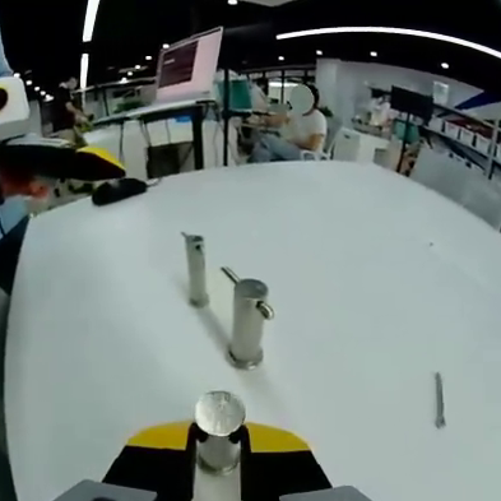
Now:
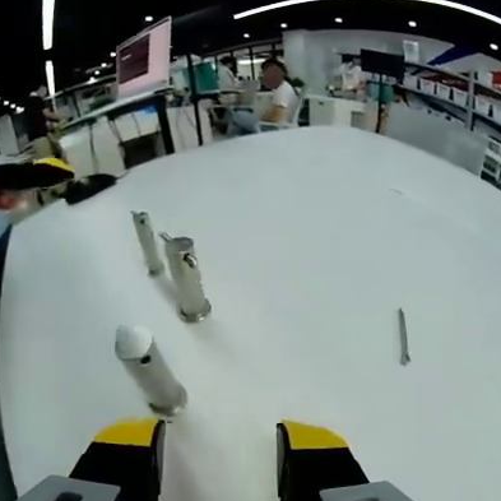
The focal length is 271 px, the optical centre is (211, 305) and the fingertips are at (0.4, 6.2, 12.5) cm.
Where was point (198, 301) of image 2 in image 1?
[251, 348]
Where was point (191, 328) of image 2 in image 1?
[241, 374]
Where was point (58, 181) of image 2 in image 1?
[102, 177]
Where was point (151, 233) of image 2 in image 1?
[202, 262]
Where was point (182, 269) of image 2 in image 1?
[249, 314]
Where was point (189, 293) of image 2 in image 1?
[244, 338]
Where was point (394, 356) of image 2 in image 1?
[429, 418]
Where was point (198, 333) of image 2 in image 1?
[248, 382]
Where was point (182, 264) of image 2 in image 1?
[252, 310]
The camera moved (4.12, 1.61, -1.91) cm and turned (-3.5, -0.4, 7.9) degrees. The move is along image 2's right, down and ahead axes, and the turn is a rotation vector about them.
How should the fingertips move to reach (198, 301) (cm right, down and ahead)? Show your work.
Same point in image 1: (251, 348)
Lens distortion: small
Corrected for the turn = (251, 348) rotated by (3.5, 0.4, -7.9) degrees = (257, 325)
Disparity in x = 257 − 198 = 59 px
Pixels from centre = 257 − 211 = 46 px
Depth = (focal length × move right − pixels from centre × move ahead) ÷ disparity = (271 × 4.12 − 46 × (-1.91)) ÷ 59 = (1116.52 − (-87.86)) ÷ 59 = 1204.38 ÷ 59 = 20.4 cm
Right of the camera = (x − centre x) × depth ÷ focal length = (198 − 211) × 20.4 ÷ 271 = -1.0 cm
Down from the camera = (y − centre y) × depth ÷ focal length = (301 − 305) × 20.4 ÷ 271 = -0.3 cm
From the fingertips = (right, down, depth) − fingertips = (-1.0, -0.3, 20.4) − (0.4, 6.2, 12.5) = (-1.4, -6.5, 7.9) cm
Between the fingers? no
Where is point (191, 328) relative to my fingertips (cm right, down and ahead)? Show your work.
Same point in image 1: (241, 374)
Lens distortion: small
Corrected for the turn = (241, 374) rotated by (3.5, 0.4, -7.9) degrees = (250, 352)
Disparity in x = 250 − 191 = 59 px
Pixels from centre = 250 − 211 = 39 px
Depth = (focal length × move right − pixels from centre × move ahead) ÷ disparity = (271 × 4.12 − 39 × (-1.91)) ÷ 59 = (1116.52 − (-74.49)) ÷ 59 = 1191.01 ÷ 59 = 20.2 cm
Right of the camera = (x − centre x) × depth ÷ focal length = (191 − 211) × 20.2 ÷ 271 = -1.5 cm
Down from the camera = (y − centre y) × depth ÷ focal length = (328 − 305) × 20.2 ÷ 271 = 1.7 cm
From the fingertips = (right, down, depth) − fingertips = (-1.5, 1.7, 20.2) − (0.4, 6.2, 12.5) = (-1.9, -4.5, 7.7) cm
Between the fingers? no
